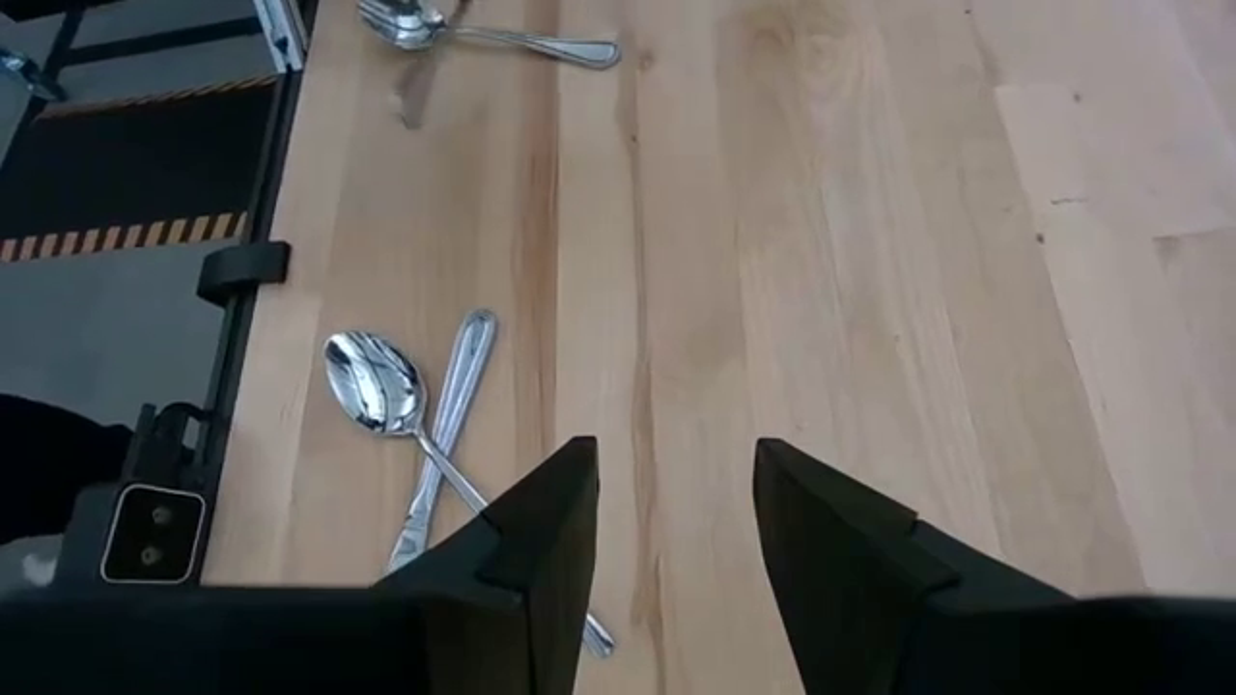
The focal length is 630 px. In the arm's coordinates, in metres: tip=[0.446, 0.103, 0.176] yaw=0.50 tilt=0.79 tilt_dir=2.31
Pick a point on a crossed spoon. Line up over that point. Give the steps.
Crossed spoon: at (377, 383)
Going straight down, the gripper lands at: (741, 550)
Gap right in the image ~ -0.167 m
Gap up in the image ~ 0.078 m
Image right, in the arm's axes = (cos(yaw), sin(yaw)) = (cos(0.50), sin(0.50)) = (0.878, 0.479)
Image up, in the arm's axes = (-sin(yaw), cos(yaw)) = (-0.479, 0.878)
Move = gap right * image right + gap up * image up = -0.167 * (0.878, 0.479) + 0.078 * (-0.479, 0.878) = (-0.184, -0.012) m
Goal = tip + move = (0.446, 0.103) + (-0.184, -0.012) = (0.262, 0.091) m
Distance to move = sqrt((-0.184)**2 + (-0.012)**2) = 0.184 m
Lined up already (within 0.02 m)? 0.184 >= 0.02, so no
